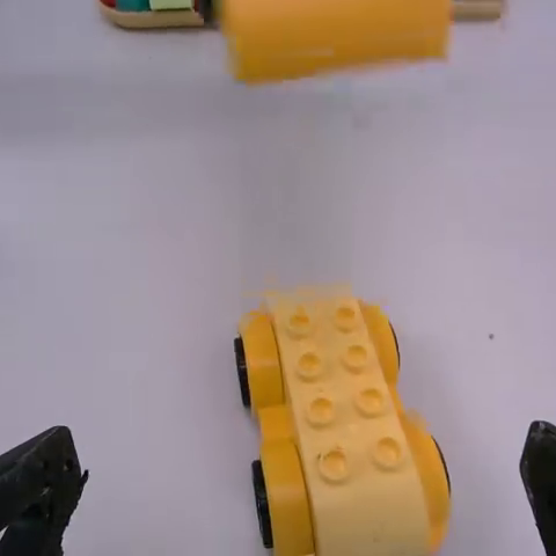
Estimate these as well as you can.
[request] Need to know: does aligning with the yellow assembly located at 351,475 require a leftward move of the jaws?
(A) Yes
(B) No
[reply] (B) No
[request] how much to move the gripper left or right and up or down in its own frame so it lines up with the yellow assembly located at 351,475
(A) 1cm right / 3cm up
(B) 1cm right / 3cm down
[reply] (B) 1cm right / 3cm down
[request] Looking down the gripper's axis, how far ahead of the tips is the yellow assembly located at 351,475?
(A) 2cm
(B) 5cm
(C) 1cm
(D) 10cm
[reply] (A) 2cm
